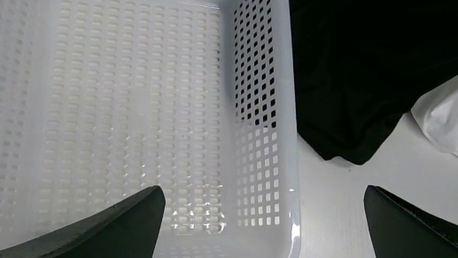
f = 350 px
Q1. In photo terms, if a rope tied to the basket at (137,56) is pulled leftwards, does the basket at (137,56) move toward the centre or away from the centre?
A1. Away from the centre

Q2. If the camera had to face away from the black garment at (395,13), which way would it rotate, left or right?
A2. Left

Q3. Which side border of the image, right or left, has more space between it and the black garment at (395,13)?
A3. Left

